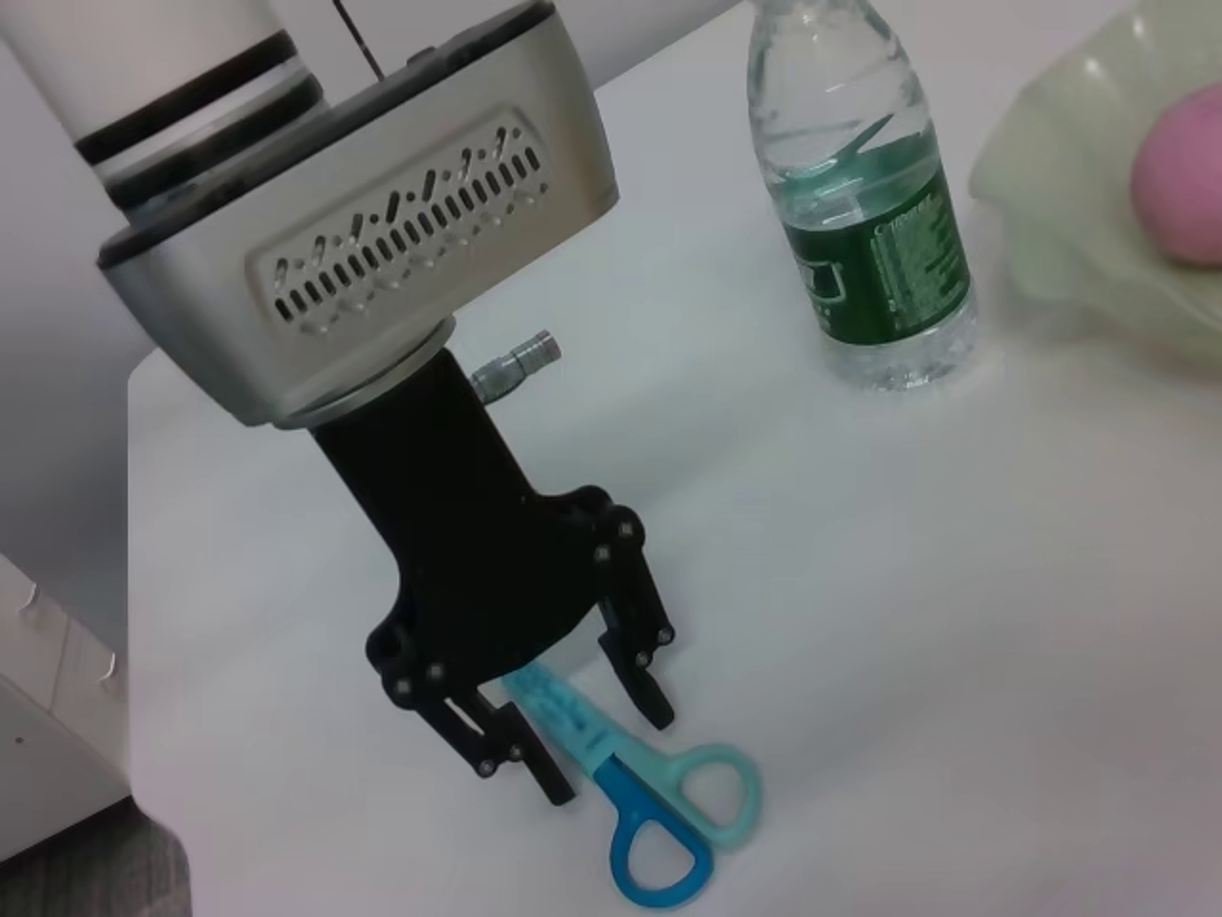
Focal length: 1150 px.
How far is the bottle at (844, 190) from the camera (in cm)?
38.8
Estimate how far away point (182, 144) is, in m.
0.238
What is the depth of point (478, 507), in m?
0.304
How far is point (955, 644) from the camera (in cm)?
36.1
